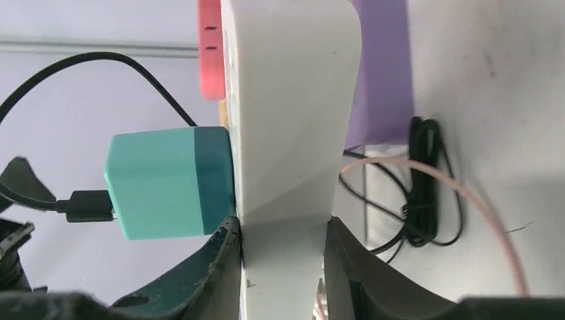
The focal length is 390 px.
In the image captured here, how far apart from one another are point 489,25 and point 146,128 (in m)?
0.89

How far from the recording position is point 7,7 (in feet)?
2.43

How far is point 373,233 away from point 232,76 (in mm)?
187

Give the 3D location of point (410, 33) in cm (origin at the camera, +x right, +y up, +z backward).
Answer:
(7.0, 6.9, -21.6)

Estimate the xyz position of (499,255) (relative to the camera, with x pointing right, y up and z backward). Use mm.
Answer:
(89, -39, -157)

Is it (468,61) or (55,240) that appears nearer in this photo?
(468,61)

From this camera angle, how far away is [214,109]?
998 millimetres

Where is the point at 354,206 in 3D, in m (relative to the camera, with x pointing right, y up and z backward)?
(0.053, -0.035, -0.287)

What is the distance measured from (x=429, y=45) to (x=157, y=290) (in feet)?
0.59

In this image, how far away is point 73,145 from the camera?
0.90 metres

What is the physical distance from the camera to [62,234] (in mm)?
884

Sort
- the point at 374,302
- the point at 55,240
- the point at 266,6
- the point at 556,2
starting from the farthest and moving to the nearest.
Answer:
the point at 55,240
the point at 556,2
the point at 266,6
the point at 374,302

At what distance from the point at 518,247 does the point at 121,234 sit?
0.91 metres

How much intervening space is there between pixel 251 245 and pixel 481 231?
10.3 centimetres

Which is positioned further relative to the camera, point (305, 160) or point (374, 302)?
point (305, 160)

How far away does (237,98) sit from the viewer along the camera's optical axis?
0.10 m

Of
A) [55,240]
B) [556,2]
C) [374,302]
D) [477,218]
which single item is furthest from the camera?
[55,240]

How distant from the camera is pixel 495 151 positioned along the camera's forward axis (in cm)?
15.8

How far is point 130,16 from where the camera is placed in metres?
0.79

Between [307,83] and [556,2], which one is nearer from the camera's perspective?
[307,83]

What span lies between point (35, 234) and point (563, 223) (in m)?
0.99

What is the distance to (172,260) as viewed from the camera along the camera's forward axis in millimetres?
944

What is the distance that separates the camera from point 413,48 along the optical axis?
0.21 meters
